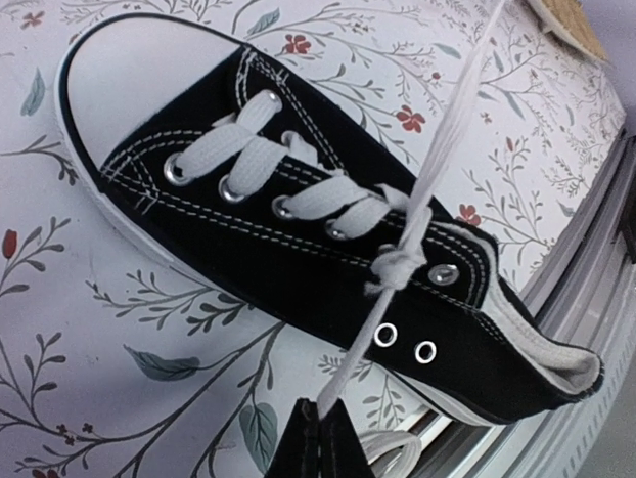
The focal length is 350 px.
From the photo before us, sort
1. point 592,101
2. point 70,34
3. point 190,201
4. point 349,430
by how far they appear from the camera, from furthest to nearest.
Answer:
point 592,101, point 70,34, point 190,201, point 349,430

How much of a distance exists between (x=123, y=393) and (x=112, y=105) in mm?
99

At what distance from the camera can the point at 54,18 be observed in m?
0.12

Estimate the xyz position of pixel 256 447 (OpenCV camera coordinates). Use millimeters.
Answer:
(-24, 81, 118)

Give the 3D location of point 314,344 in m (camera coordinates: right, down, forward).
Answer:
(-0.001, 0.042, 0.136)

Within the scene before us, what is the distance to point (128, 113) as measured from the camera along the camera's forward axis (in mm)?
90

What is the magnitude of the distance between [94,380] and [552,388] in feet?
0.57

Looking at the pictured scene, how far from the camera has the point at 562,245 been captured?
0.699 feet

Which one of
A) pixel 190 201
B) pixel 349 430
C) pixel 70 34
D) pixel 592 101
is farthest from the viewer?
pixel 592 101

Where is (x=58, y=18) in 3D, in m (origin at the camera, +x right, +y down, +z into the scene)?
(-0.132, -0.112, 0.119)

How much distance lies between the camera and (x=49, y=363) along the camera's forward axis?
9.7 centimetres

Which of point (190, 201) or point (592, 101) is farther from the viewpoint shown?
point (592, 101)

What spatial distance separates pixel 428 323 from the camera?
0.11 meters

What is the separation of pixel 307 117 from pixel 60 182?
0.331ft

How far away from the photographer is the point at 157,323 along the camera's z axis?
0.381 feet

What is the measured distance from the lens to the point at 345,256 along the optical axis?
10.6cm

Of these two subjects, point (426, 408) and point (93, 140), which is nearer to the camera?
point (93, 140)

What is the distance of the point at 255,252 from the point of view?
0.10m

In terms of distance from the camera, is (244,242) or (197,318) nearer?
(244,242)

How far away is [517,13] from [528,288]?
302 millimetres

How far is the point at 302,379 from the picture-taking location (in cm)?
13.1

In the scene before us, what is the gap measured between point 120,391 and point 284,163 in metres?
0.10

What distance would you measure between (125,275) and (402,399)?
12.8 centimetres
